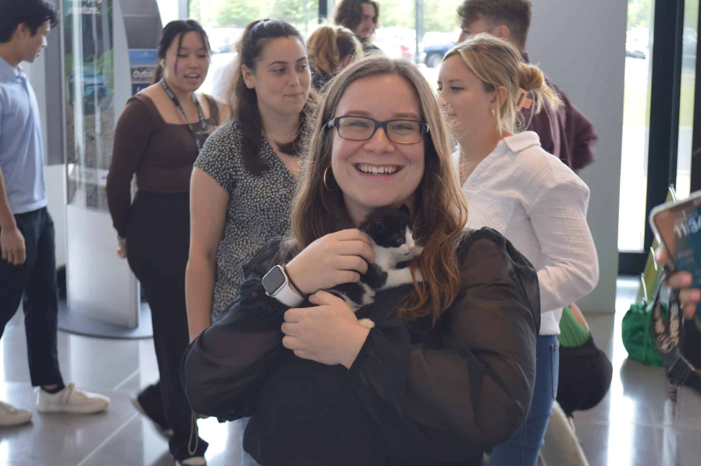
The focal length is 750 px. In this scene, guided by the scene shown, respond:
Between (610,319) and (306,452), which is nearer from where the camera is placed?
(306,452)

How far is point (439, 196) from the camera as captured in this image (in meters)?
1.39

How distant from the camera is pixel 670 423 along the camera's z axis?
4020mm

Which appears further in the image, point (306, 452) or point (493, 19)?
point (493, 19)

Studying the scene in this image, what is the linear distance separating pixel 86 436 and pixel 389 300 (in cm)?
298

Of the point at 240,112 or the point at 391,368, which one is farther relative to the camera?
the point at 240,112

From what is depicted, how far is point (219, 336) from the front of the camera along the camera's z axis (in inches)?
50.9

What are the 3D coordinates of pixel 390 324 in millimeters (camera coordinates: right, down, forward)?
(64, 146, 1197)

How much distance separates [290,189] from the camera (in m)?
2.13

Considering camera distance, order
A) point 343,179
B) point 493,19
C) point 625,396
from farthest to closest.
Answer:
1. point 625,396
2. point 493,19
3. point 343,179

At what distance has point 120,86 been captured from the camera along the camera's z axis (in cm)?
530

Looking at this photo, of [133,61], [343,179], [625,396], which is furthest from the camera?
[133,61]

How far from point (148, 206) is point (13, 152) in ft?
2.88

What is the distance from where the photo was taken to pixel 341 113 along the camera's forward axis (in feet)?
4.50

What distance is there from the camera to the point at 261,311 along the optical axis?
1.29 metres

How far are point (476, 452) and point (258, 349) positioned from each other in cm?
39

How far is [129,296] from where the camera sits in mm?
5457

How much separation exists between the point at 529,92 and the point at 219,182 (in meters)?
1.06

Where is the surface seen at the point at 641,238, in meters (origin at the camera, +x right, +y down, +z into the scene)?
(2.75, 0.05, 7.07)

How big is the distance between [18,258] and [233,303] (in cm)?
265

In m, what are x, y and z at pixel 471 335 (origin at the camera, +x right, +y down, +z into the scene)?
(0.19, 0.16, 1.18)

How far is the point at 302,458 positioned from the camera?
1.27 metres

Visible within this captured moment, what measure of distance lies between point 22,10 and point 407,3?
4.14 meters
